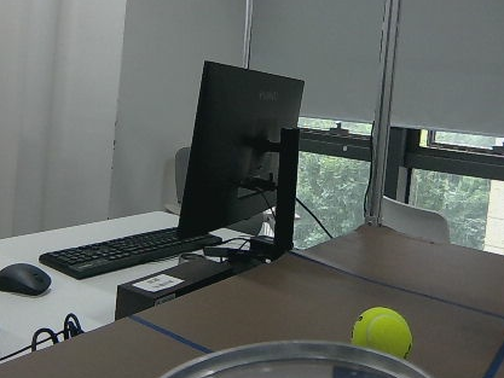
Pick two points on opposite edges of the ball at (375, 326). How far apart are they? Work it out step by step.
Actual size ~ 6.3 cm
Opposite edges: (355, 321), (411, 337)
Size in pixels = sqrt((411 - 355)**2 + (337 - 321)**2) = 58 px
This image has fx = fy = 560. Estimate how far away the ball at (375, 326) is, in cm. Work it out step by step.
Distance = focal length * actual size / size in pixels = 560 * 6.3 / 58 = 60.8 cm
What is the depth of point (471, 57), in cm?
252.3
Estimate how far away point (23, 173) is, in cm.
246.0
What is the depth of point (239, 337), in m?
0.68
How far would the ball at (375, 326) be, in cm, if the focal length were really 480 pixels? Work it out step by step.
Distance = focal length * actual size / size in pixels = 480 * 6.3 / 58 = 52.1 cm
